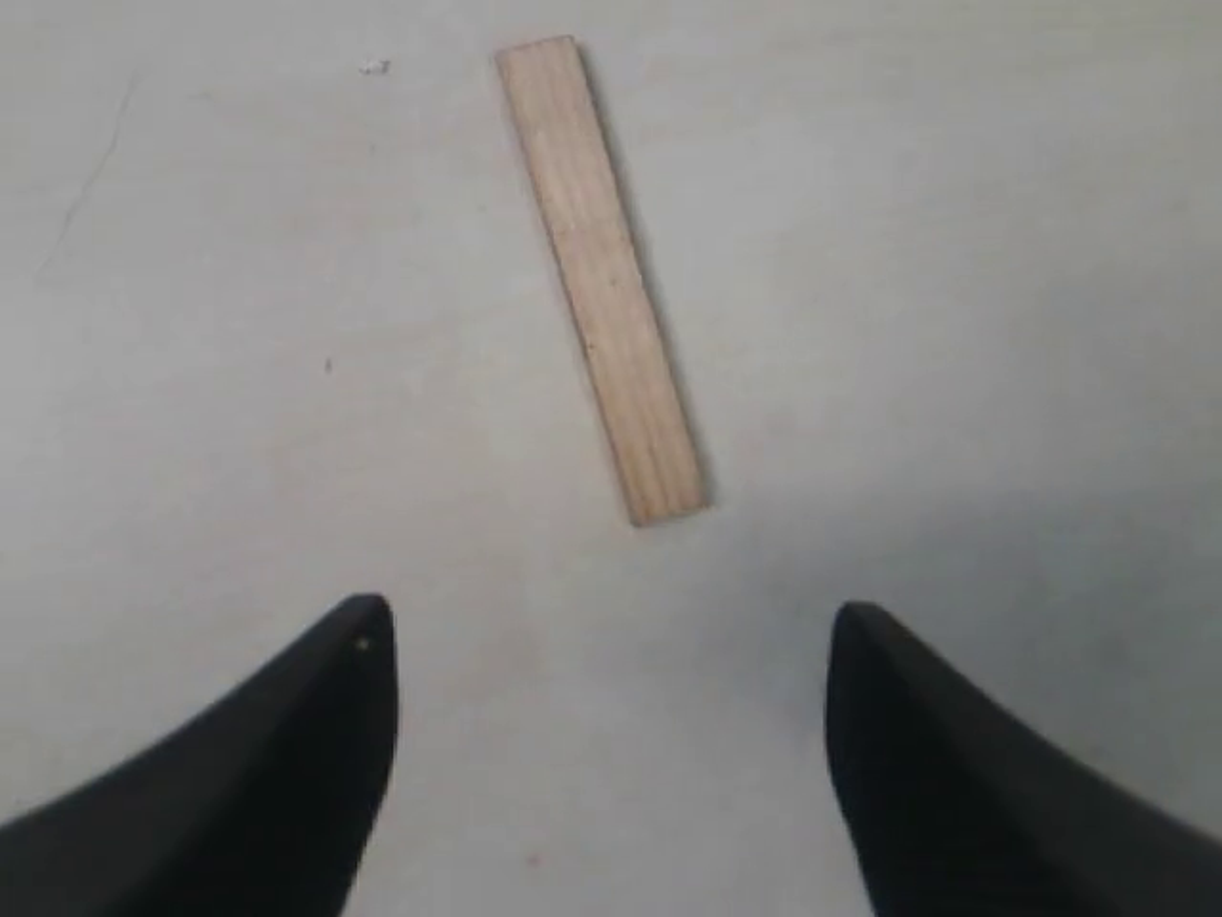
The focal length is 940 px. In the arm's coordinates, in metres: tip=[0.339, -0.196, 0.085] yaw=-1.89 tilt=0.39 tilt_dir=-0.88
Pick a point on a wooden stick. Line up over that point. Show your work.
Wooden stick: pixel (541, 75)
Where the gripper would land: (524, 546)
Gap right in the picture ~ 0.004 m
Gap up in the picture ~ 0.107 m
Picture right, in the arm's axes = (cos(yaw), sin(yaw)) = (cos(-1.89), sin(-1.89)) = (-0.314, -0.949)
Picture up, in the arm's axes = (-sin(yaw), cos(yaw)) = (0.949, -0.314)
Move = gap right * picture right + gap up * picture up = 0.004 * (-0.314, -0.949) + 0.107 * (0.949, -0.314) = (0.100, -0.037) m
Goal = tip + move = (0.339, -0.196) + (0.100, -0.037) = (0.439, -0.233) m
Length of the move = sqrt(0.100**2 + (-0.037)**2) = 0.107 m
Lined up before moving (within 0.02 m)? 0.107 >= 0.02, so no
